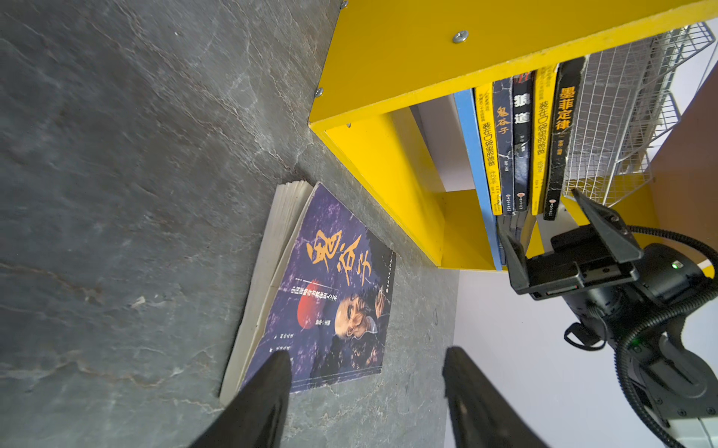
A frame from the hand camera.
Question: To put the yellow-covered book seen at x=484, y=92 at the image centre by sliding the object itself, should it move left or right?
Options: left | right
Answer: left

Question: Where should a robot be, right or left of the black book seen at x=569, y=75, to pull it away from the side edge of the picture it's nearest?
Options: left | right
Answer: left

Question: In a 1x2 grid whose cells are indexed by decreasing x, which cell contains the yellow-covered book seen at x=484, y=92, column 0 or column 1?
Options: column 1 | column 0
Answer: column 0

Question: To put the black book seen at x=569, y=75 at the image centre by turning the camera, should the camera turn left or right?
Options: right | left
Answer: right

